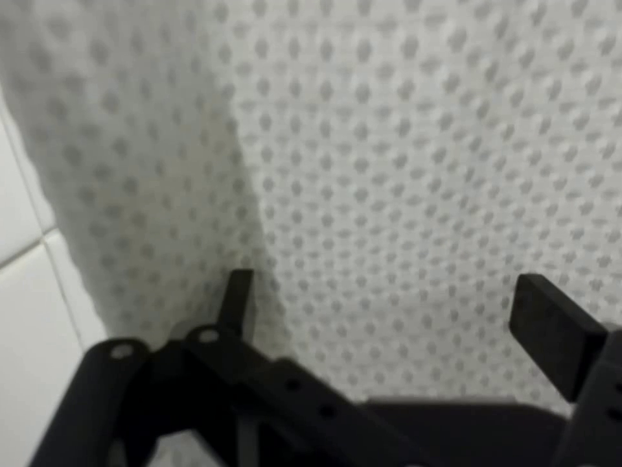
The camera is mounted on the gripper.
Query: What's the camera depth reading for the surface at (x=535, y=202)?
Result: 0.164 meters
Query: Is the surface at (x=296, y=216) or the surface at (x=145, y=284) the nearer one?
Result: the surface at (x=145, y=284)
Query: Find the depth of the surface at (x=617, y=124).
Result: 0.150 meters
